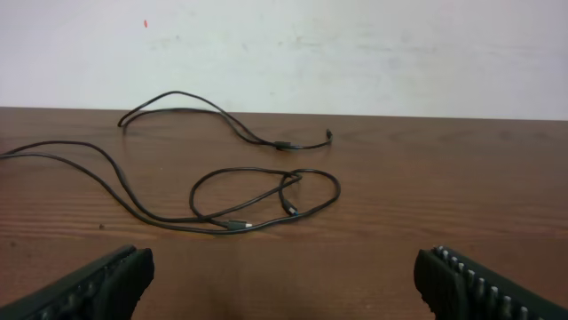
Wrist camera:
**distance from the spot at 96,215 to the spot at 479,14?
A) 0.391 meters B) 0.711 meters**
B

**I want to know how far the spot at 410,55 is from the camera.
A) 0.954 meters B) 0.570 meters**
B

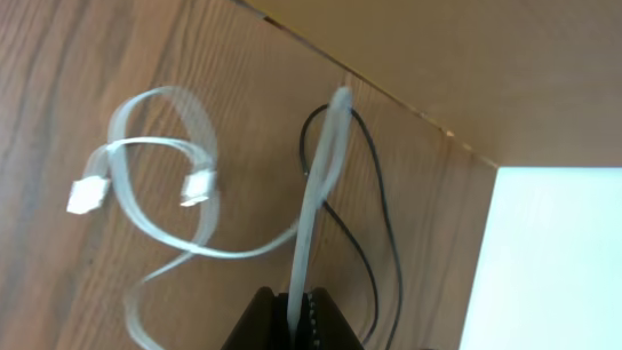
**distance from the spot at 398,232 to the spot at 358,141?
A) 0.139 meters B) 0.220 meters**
A

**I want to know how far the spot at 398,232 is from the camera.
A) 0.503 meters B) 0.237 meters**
A

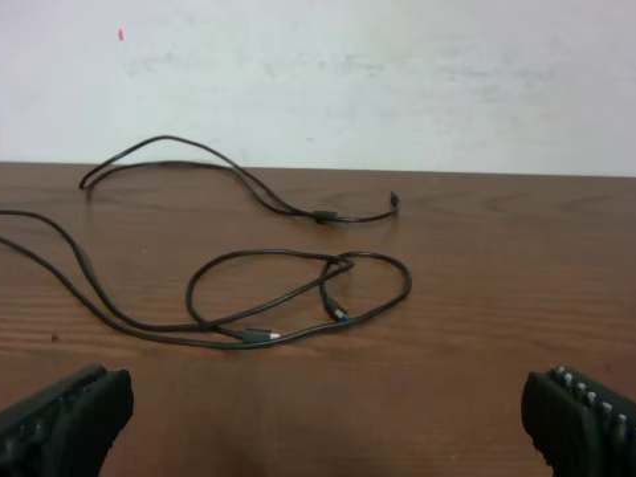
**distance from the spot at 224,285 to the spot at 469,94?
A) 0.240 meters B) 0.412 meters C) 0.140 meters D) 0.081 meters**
B

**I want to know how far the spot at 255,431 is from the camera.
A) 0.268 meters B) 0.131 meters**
A

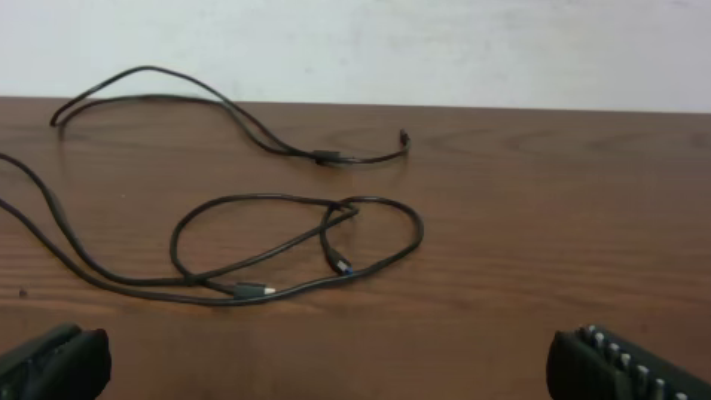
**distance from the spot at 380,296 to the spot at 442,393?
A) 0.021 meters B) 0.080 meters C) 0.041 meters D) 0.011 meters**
B

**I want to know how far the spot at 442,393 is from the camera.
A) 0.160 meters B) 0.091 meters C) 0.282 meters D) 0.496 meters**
C

